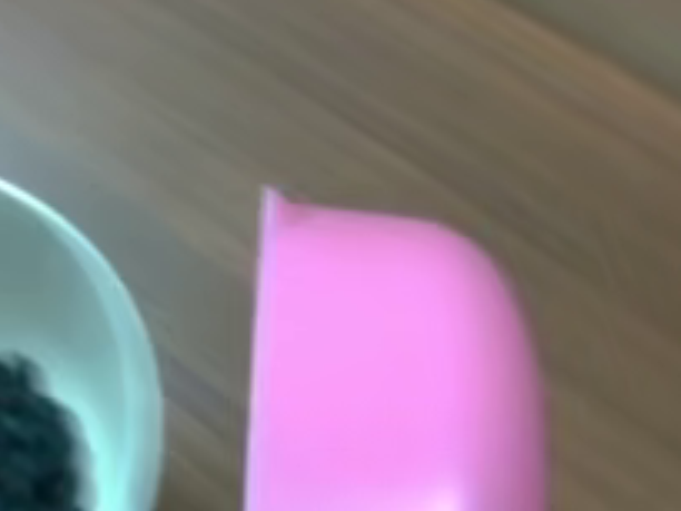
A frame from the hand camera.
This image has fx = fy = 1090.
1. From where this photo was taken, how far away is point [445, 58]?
45.5 centimetres
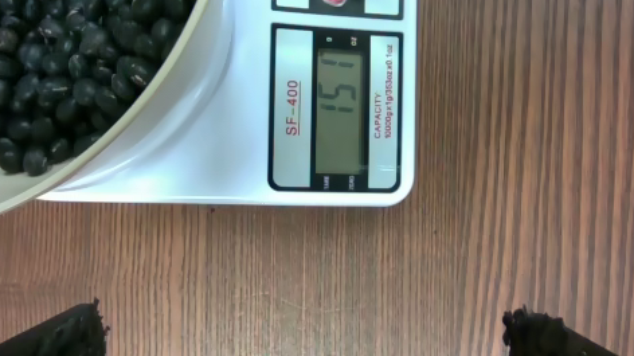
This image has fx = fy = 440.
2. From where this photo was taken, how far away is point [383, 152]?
18.3 centimetres
